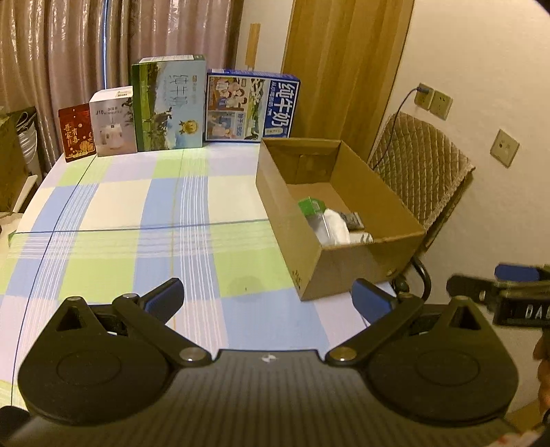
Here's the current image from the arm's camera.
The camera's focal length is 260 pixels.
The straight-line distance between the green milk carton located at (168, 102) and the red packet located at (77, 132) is 30 centimeters.
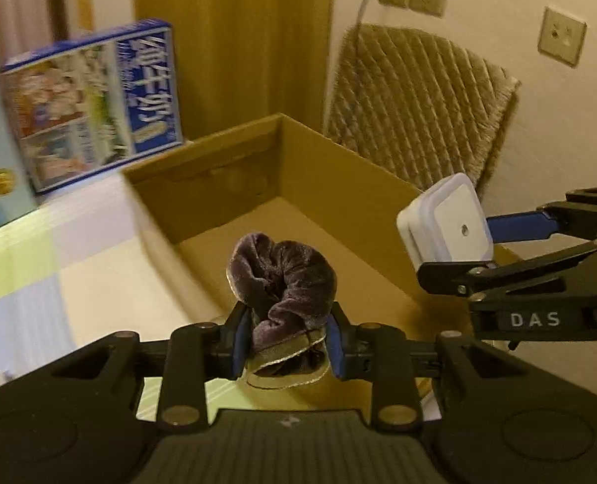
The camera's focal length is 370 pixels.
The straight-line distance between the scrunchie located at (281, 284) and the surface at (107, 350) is 8 centimeters.
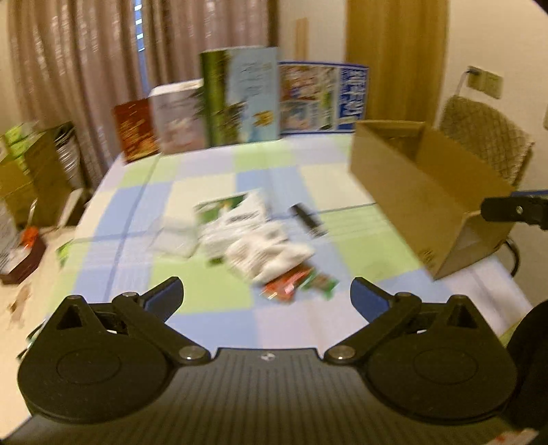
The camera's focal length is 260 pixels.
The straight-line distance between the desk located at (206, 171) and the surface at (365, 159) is 36 centimeters.
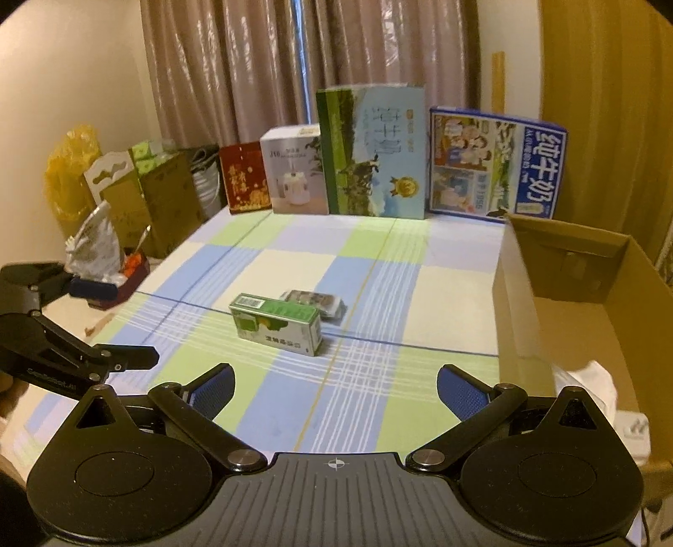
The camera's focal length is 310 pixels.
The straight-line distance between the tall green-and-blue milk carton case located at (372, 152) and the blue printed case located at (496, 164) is 25 centimeters.
